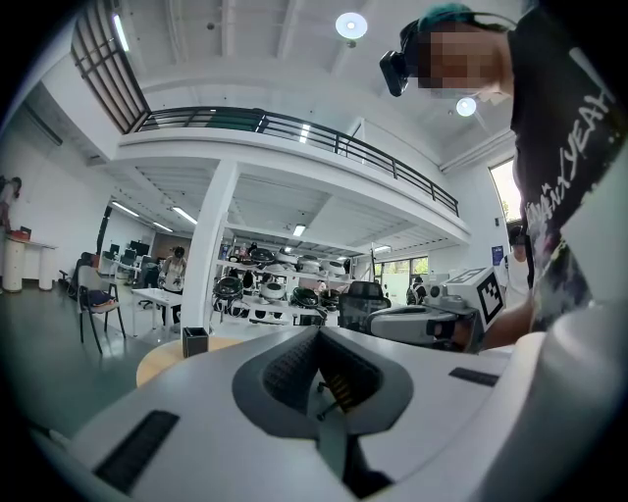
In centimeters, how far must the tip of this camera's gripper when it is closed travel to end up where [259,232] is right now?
170.9

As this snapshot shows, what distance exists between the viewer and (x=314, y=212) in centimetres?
324.9

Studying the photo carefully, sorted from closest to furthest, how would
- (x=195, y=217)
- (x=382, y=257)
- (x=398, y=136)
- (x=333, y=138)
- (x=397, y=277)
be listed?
(x=333, y=138), (x=398, y=136), (x=195, y=217), (x=397, y=277), (x=382, y=257)

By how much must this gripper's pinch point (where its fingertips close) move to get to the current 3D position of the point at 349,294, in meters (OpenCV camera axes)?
(0.356, 0.391, 1.377)

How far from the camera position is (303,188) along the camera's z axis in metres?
2.413

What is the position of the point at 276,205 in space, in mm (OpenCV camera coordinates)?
(-845, -1026, 3103)

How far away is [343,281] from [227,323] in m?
1.741

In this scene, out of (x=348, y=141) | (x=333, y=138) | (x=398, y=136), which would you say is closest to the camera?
(x=333, y=138)

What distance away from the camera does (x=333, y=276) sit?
5.975 ft

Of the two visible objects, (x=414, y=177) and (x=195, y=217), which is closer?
(x=414, y=177)

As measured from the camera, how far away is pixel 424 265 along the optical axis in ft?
14.548

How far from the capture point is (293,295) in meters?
1.919

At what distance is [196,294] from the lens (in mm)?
1248

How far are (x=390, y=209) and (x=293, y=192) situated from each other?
1.694 metres

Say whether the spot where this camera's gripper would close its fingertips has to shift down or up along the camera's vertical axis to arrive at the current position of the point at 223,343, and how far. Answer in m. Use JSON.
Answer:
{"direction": "down", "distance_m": 0.414}

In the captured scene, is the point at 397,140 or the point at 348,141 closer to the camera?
the point at 348,141

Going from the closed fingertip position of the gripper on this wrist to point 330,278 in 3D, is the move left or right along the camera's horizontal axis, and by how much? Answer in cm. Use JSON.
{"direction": "right", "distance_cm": 18.0}

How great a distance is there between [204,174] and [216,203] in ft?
4.423

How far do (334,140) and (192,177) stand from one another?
8.778ft

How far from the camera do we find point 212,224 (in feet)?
4.527

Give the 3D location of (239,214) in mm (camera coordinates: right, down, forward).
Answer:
(-2014, -1023, 3671)

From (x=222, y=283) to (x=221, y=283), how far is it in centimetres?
1.2

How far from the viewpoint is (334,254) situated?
2656 millimetres

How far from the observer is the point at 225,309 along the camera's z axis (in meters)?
1.520

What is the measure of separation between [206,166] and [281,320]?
2543 millimetres

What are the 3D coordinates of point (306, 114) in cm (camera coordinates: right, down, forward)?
(-20.1, -339.8, 285.3)

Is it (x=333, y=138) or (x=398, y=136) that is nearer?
(x=333, y=138)
